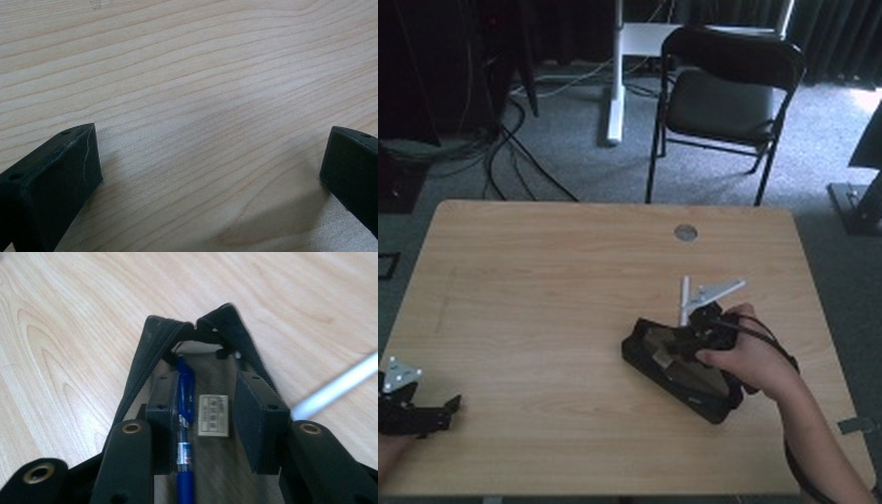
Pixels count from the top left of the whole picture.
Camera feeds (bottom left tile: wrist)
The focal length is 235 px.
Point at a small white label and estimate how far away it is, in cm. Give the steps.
Pixel: (213, 416)
Edges: (213, 394), (213, 436)
Size in the image = 436 − 394 = 42 px
Physical size ≈ 3.3 cm
Depth = focal length × physical size / size in the image = 235 × 3.3 / 42 = 18.5 cm
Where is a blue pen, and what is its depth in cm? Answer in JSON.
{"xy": [186, 392], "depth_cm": 19.7}
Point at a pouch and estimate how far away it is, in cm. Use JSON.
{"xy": [144, 353], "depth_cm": 14.1}
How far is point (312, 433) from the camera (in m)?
0.07
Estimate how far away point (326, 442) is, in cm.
6.4
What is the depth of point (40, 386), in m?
0.22
